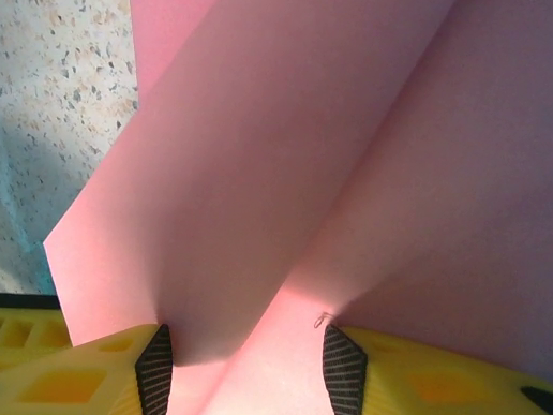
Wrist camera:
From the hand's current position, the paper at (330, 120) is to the right.
